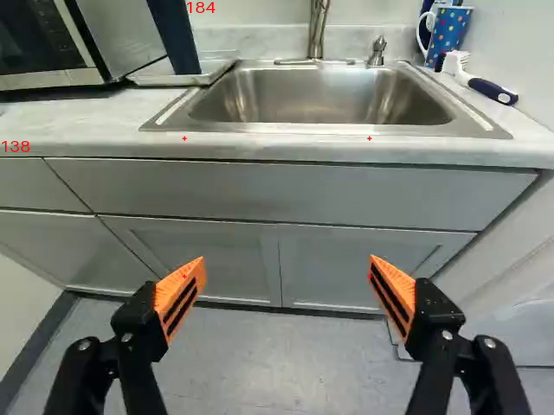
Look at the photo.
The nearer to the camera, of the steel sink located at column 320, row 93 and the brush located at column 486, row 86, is the brush.
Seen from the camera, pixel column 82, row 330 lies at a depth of 92.6 cm.
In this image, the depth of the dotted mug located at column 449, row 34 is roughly 55.5 cm.
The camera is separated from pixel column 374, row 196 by 40.5 cm.
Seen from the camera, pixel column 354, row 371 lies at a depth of 83.6 cm.
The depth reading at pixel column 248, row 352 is 87.9 cm.
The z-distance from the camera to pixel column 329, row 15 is 67.3 cm.
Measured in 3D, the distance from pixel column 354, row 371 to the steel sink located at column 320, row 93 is 106.7 cm.
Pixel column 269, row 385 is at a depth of 80.5 cm.
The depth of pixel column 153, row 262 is 69.4 cm.
